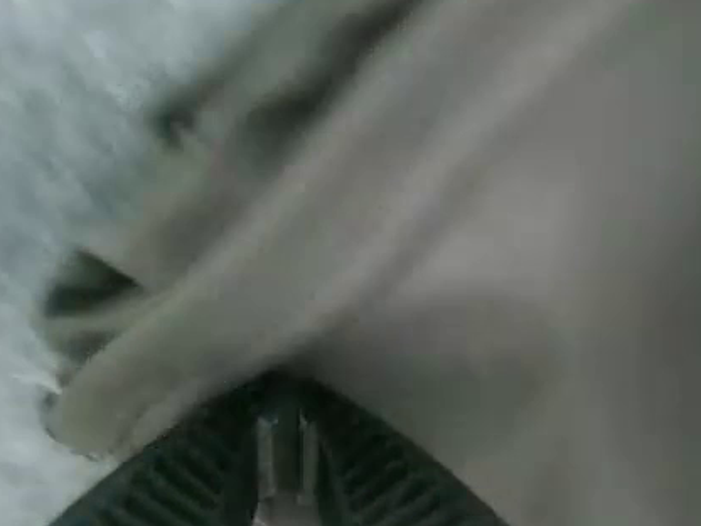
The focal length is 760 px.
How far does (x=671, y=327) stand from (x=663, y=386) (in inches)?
0.48

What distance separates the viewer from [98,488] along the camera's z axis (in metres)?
0.099

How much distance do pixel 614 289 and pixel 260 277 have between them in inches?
2.66

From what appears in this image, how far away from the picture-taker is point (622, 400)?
0.153 m

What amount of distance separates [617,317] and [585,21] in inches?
2.21

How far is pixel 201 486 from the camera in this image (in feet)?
0.336

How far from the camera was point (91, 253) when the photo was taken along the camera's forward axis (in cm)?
13.1

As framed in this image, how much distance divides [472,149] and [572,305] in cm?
3.8

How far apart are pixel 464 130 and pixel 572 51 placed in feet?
0.072

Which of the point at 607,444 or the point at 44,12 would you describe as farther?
the point at 607,444

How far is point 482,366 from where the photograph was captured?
0.478 ft

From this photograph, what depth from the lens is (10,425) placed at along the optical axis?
0.147 metres

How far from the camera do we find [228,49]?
125 mm

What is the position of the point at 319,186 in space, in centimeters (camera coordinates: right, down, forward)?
(-0.5, -1.3, 12.5)

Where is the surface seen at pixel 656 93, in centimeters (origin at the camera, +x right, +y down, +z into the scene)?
(5.3, -3.0, 13.6)

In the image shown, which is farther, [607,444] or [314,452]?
[607,444]

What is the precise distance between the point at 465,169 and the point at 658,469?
7.6 centimetres

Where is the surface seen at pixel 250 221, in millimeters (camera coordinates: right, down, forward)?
(-17, -7, 126)

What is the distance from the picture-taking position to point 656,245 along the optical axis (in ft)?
0.478

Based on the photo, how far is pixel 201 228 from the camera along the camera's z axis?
5.04 inches
